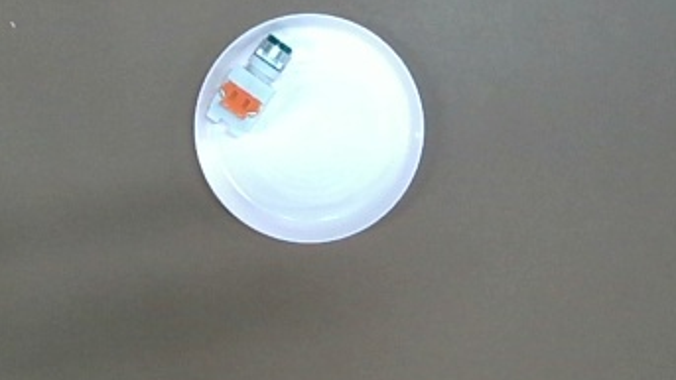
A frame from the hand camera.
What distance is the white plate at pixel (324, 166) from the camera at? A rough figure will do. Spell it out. Sixty-three centimetres.
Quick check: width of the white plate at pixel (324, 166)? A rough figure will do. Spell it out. Eighteen centimetres.
